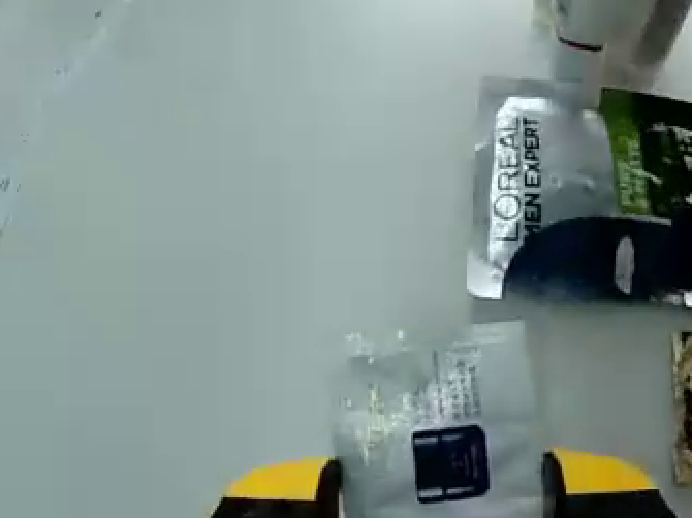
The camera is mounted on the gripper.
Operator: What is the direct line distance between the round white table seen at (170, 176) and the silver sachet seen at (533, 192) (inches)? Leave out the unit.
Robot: 7.4
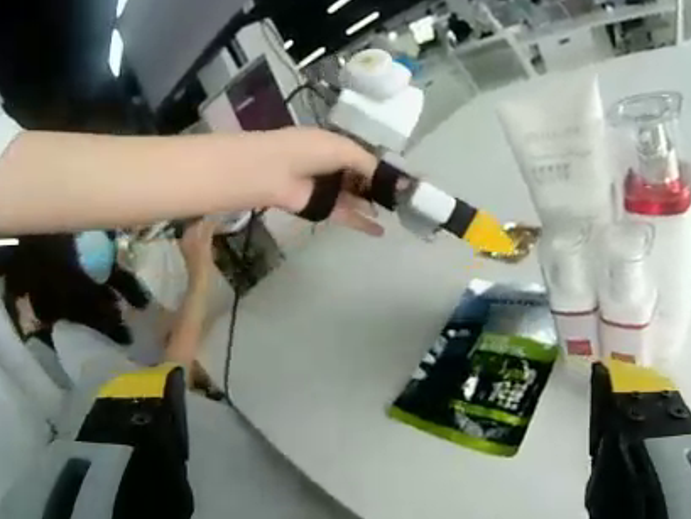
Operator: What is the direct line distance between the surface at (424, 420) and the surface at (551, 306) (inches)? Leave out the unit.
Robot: 5.4
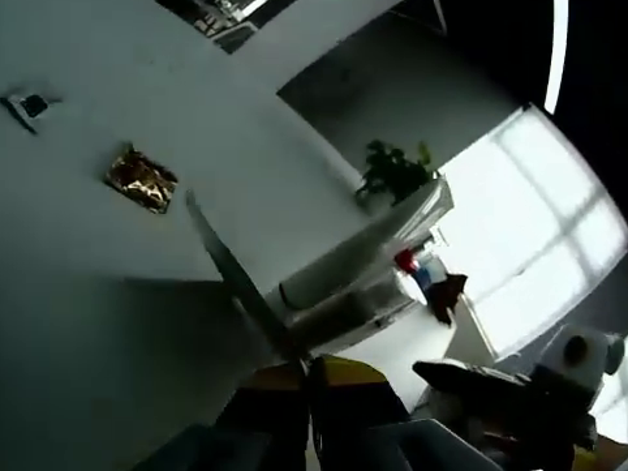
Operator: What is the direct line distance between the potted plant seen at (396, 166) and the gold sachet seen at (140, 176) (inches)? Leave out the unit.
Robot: 36.4
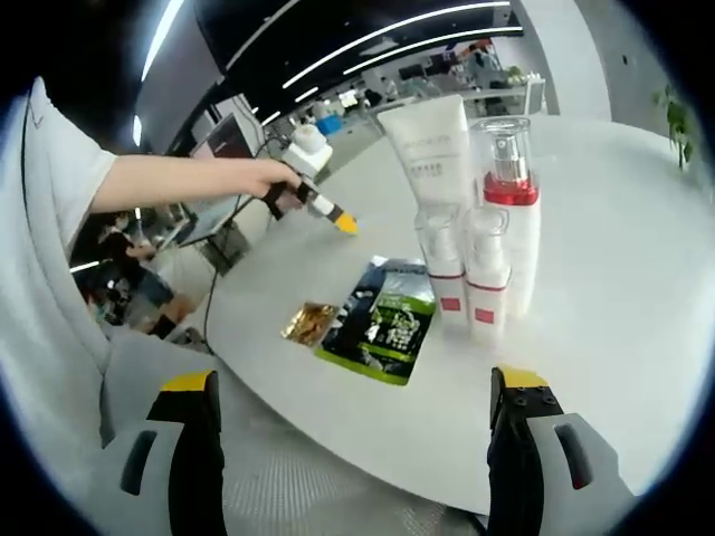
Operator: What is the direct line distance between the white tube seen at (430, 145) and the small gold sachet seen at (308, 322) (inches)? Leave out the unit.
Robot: 9.8
